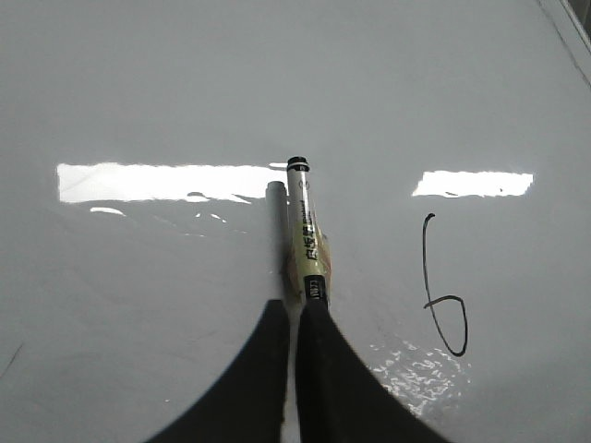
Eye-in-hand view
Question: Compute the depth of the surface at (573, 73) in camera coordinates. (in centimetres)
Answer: approx. 53.4 cm

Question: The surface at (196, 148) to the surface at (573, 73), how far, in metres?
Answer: approx. 0.477 m

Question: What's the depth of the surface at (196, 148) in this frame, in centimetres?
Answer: approx. 27.4 cm

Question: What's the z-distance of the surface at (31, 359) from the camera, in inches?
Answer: approx. 7.8 in

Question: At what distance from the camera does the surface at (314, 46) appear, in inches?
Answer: approx. 14.1 in

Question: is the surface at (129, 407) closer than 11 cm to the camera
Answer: no

